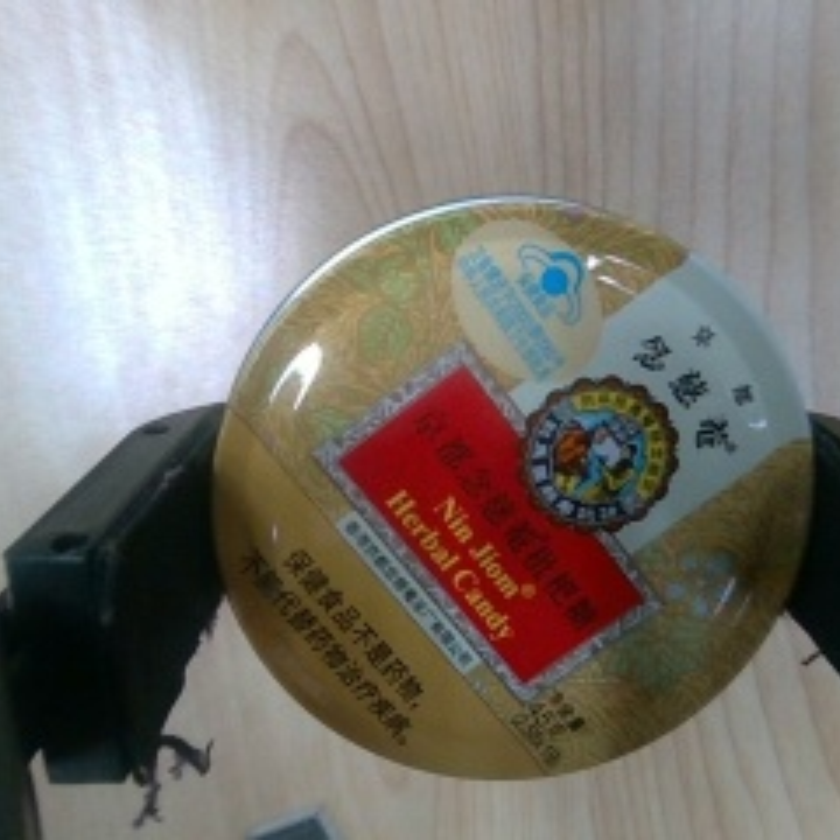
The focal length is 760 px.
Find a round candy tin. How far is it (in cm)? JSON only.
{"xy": [516, 477], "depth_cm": 8.3}
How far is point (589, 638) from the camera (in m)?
0.09
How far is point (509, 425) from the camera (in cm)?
8.1
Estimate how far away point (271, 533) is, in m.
0.08
